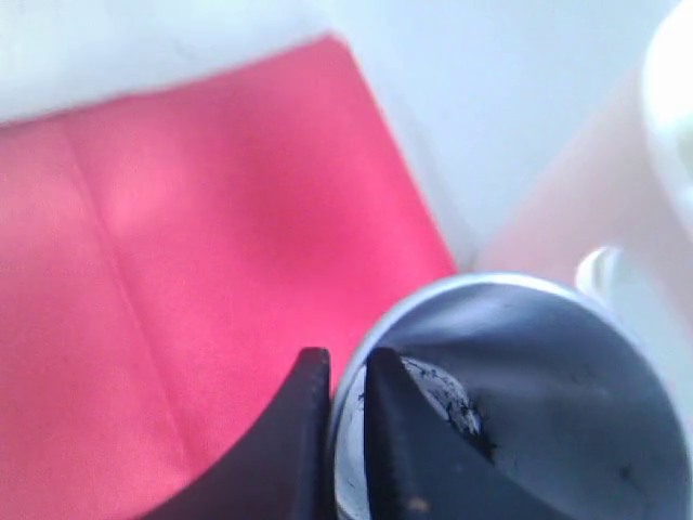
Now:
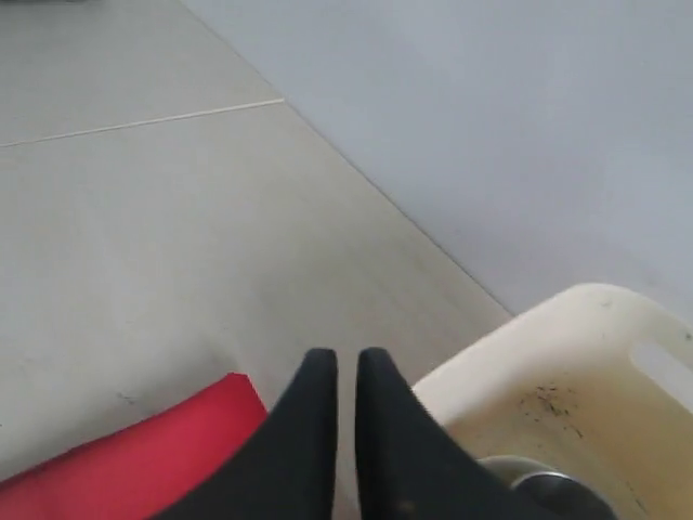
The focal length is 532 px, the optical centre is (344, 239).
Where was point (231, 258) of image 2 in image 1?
out of view
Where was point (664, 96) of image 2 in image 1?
out of view
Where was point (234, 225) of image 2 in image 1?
out of view
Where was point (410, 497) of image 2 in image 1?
on the gripper
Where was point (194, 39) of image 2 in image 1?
out of view
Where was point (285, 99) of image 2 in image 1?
out of view
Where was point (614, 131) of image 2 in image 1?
out of view
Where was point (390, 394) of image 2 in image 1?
on the gripper
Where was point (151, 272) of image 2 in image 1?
out of view
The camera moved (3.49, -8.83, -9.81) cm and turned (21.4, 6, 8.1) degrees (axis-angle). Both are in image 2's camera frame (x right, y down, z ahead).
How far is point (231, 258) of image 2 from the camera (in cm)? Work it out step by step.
In image 1: out of view, so can't triangulate
Estimated depth: about 52.8 cm
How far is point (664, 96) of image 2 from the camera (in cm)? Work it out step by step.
In image 1: out of view, so can't triangulate
Estimated depth: about 37.1 cm
